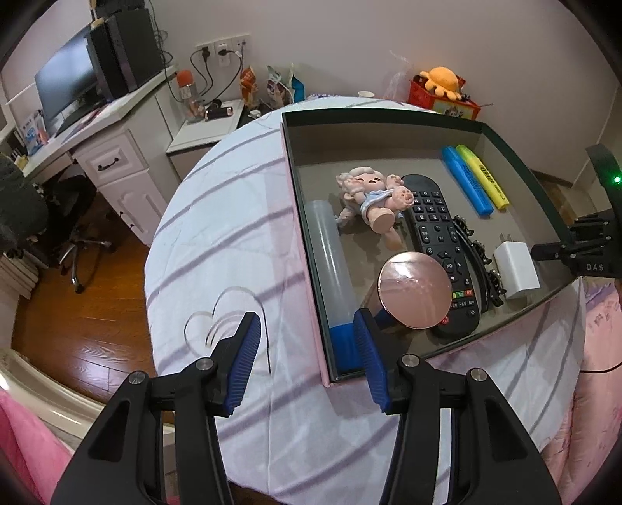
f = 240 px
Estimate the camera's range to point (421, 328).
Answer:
Roughly 0.102 m from the viewpoint.
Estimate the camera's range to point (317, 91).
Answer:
Roughly 0.967 m from the viewpoint.
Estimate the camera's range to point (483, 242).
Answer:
Roughly 0.187 m from the viewpoint.
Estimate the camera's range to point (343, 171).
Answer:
Roughly 0.229 m from the viewpoint.
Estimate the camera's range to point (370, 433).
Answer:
Roughly 0.118 m from the viewpoint.
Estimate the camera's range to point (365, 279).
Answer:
Roughly 0.169 m from the viewpoint.
